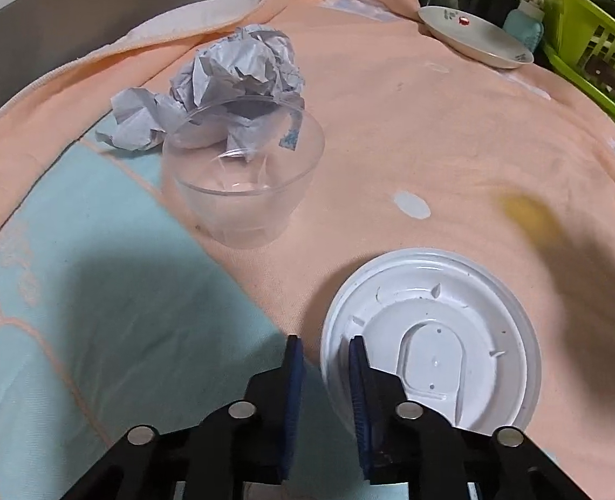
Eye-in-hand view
Where along the depth axis is the peach towel at (457, 140), counting from the camera?
(1) 2.3 cm (2) 22.6 cm (3) 4.9 cm (4) 10.5 cm
=> 2
Does the white plastic lid at (435, 344) appear closer to the camera than the white dish at (476, 40) in this picture?
(1) No (2) Yes
=> 2
Is the separation between the spot at pixel (295, 53) and the camera under 20 cm?
(1) Yes (2) No
=> 2
Compare the spot at pixel (411, 8) with the spot at pixel (151, 242): which one is closer to the camera?
(1) the spot at pixel (151, 242) (2) the spot at pixel (411, 8)
=> 1
Give me the depth of the spot at pixel (471, 341).
(1) 28.9 cm (2) 13.3 cm
=> 2
Is the spot at pixel (351, 488) set back farther from the camera than the spot at pixel (268, 302)?
(1) No (2) Yes
=> 1
